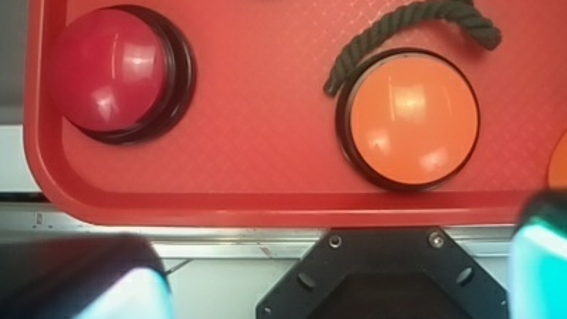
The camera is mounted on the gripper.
<question>Of the left or right border of the picture, which does the orange button at (408, 116) sit nearer to?
1. right 2. left</question>
<answer>1</answer>
<question>If you stood beside the camera facing the same way as the lens, which side is the orange button at (408, 116) on, right or left?
1. left 2. right</question>
<answer>2</answer>
